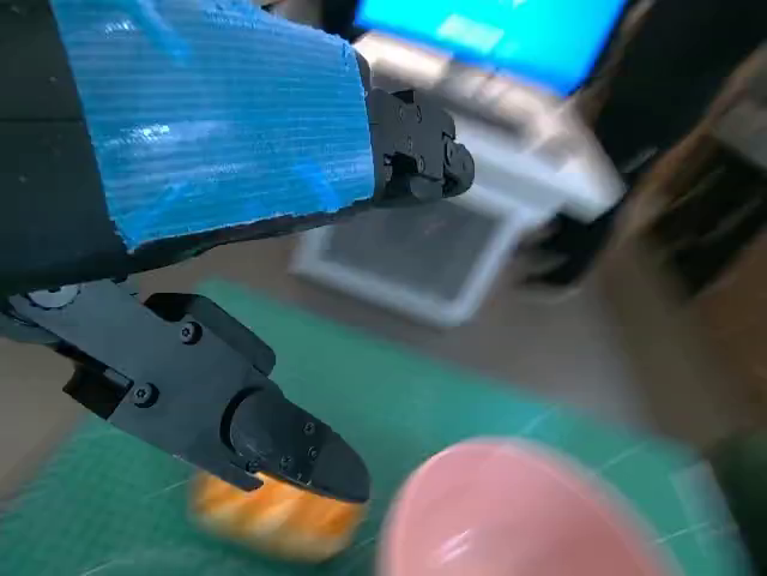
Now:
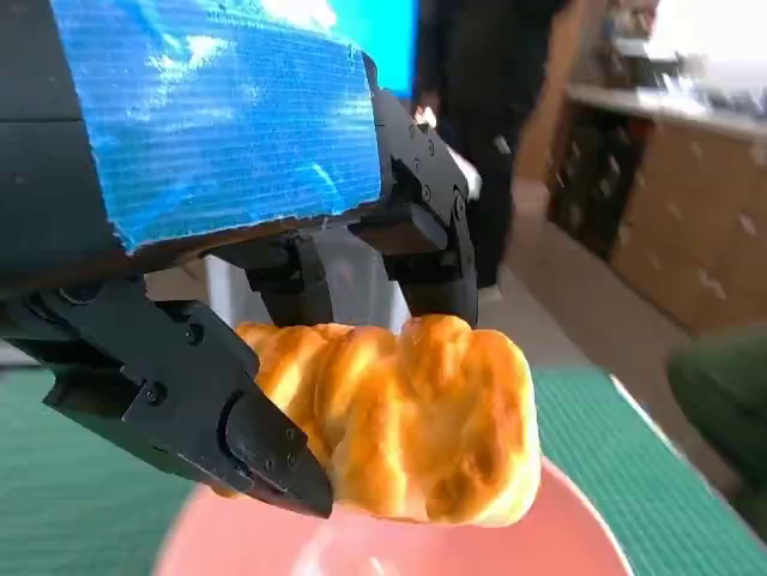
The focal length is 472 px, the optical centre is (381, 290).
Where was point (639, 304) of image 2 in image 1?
[689, 354]
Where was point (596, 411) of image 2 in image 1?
[655, 486]
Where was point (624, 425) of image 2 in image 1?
[676, 509]
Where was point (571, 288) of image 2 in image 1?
[629, 315]
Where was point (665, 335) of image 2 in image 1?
[703, 394]
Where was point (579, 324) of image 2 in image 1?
[624, 353]
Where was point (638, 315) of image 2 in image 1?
[684, 365]
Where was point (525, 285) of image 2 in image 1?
[586, 295]
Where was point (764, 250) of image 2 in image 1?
out of view
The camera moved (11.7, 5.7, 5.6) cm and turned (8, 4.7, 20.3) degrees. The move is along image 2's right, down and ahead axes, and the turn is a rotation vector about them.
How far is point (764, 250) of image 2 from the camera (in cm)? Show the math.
In image 1: out of view, so can't triangulate
Depth by eye ≈ 170.8 cm
